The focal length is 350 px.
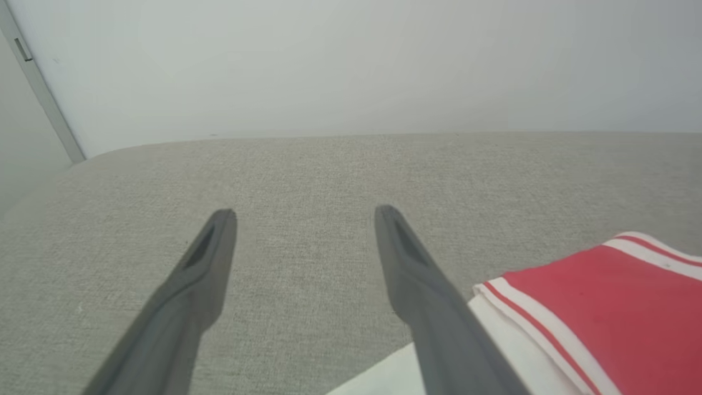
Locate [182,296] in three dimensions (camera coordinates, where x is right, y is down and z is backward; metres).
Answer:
(-0.035, 0.021, -0.071)

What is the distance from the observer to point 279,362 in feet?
0.558

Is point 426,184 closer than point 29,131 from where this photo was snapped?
Yes

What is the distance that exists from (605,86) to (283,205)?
50.8 cm

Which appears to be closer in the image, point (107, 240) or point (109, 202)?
point (107, 240)

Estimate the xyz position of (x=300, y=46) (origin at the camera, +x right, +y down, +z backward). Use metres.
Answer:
(-0.074, -0.222, -0.506)

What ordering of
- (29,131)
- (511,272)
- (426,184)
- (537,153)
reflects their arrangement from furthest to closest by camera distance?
(29,131)
(537,153)
(426,184)
(511,272)

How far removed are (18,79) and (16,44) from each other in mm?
55

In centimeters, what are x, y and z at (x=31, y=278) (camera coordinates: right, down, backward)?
(-22.6, 5.8, -22.5)

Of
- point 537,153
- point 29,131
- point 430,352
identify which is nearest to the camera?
point 430,352

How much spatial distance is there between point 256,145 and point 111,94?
0.368m

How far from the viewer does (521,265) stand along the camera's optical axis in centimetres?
21.5

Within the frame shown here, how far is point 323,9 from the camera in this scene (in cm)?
47.7

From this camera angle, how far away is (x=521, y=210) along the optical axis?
259 mm

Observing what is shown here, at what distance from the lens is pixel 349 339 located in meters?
0.179

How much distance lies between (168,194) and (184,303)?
26.6 centimetres

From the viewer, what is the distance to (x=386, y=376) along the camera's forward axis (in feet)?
0.534

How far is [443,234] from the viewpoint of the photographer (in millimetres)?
240

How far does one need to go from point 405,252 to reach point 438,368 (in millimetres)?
29

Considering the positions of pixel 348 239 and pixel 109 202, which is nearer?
pixel 348 239

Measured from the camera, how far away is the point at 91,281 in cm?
21.8

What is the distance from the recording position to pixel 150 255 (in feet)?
0.774

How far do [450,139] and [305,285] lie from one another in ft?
0.830
